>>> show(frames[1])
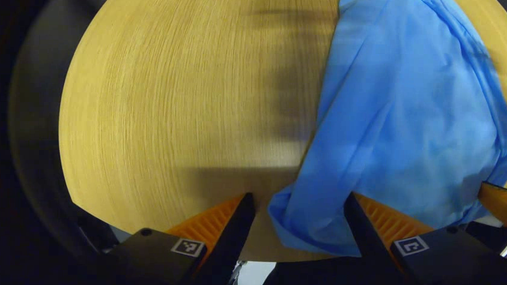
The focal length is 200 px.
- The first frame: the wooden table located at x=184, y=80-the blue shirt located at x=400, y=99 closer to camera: the blue shirt
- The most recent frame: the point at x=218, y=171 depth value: 164 millimetres
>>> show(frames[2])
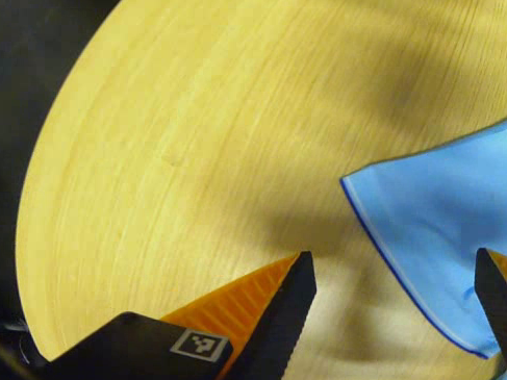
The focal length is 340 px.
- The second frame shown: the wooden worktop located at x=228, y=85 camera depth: 229 millimetres
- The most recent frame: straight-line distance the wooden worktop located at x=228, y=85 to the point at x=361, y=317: 195 millimetres
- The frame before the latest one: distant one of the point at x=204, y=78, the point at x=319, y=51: the point at x=204, y=78
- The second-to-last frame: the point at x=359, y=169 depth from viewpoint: 130 millimetres
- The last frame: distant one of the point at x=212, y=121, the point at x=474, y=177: the point at x=212, y=121
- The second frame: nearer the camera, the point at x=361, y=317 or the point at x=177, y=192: the point at x=361, y=317
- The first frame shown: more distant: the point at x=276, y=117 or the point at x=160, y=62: the point at x=160, y=62
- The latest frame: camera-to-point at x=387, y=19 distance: 192 millimetres
